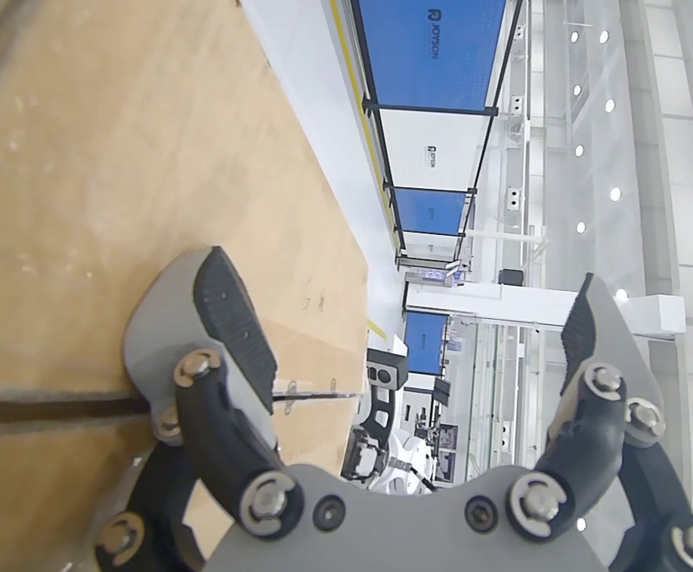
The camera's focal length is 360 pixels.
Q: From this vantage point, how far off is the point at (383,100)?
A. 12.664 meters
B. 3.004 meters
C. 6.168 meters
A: B
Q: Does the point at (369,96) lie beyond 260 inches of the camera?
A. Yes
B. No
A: B
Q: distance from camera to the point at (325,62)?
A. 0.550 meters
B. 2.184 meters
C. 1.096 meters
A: B
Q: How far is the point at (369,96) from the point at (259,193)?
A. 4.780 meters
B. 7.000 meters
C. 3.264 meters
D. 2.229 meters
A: C
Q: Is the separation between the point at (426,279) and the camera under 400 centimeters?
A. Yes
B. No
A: B
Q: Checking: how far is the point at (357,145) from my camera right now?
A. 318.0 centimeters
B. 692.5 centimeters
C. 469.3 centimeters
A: A
